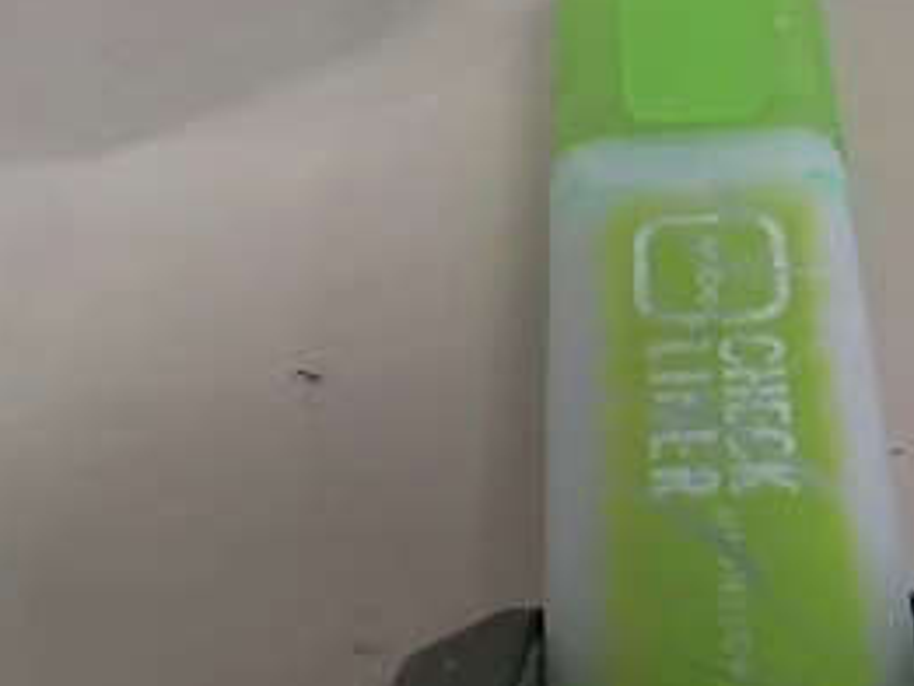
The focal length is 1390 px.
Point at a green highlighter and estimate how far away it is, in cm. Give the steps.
Location: (733, 579)
Opposite edges: (549, 531), (899, 521)
Span in the image = sqrt((899 - 549)^2 + (531 - 521)^2) = 350 px
Actual span ≈ 2.3 cm
Depth = focal length * actual span / span in the image = 1390 * 2.3 / 350 = 9.1 cm
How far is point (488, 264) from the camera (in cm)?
13.1
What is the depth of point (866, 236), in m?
0.132
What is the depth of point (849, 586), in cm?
8.7
